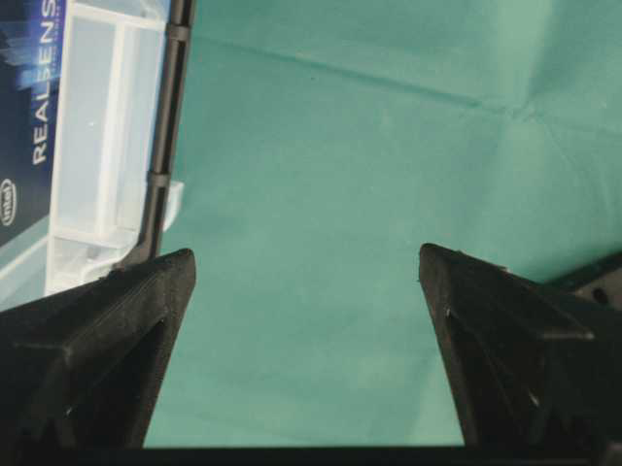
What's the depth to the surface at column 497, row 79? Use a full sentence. The camera sees the surface at column 497, row 79 at a depth of 33.2cm.
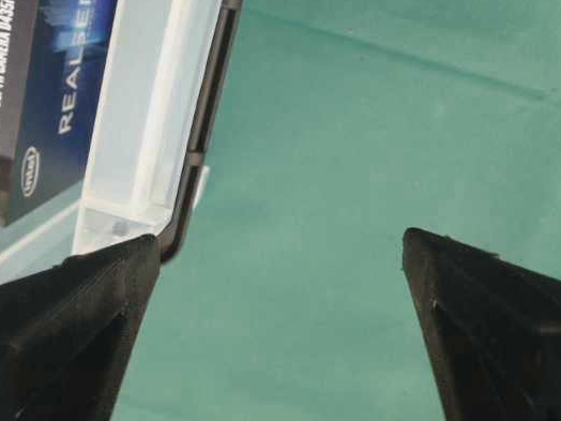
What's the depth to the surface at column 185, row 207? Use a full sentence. The camera sees the surface at column 185, row 207 at a depth of 27.6cm.
